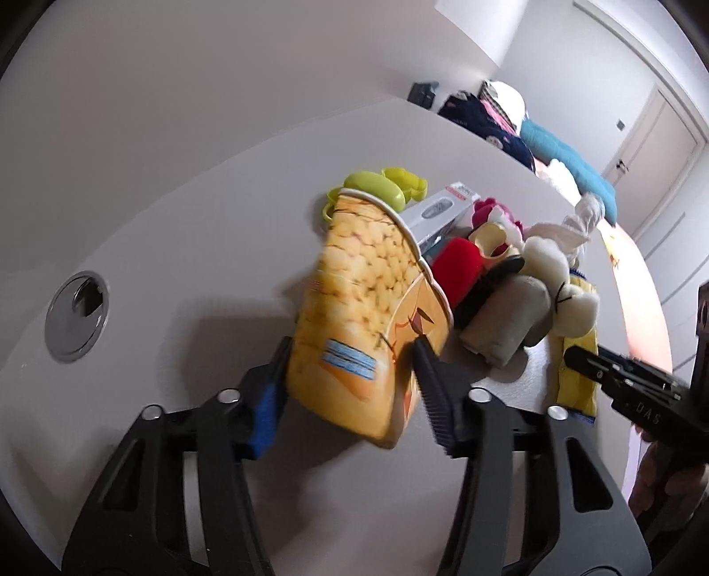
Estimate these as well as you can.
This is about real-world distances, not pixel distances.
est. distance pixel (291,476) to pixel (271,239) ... 14.1 cm
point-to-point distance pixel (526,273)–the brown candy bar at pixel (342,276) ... not in view
